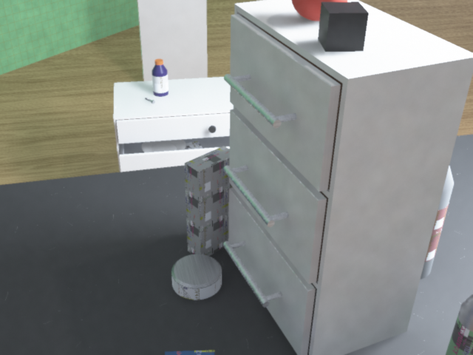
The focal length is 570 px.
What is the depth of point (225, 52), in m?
3.855
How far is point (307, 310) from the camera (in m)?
0.786
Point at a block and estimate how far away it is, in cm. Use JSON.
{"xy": [342, 26], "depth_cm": 64.3}
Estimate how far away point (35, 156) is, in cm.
267.0
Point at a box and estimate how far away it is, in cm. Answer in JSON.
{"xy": [207, 202], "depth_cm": 97.5}
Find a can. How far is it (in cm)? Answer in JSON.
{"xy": [196, 276], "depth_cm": 94.5}
